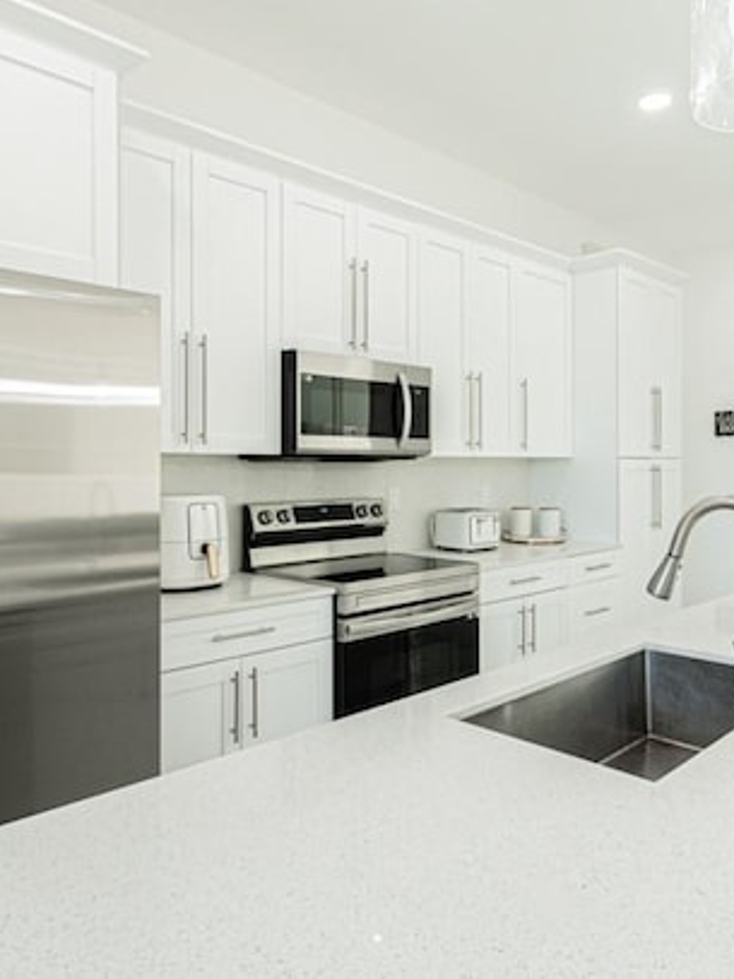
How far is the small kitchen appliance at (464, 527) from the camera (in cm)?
386.3
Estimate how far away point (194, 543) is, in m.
2.637
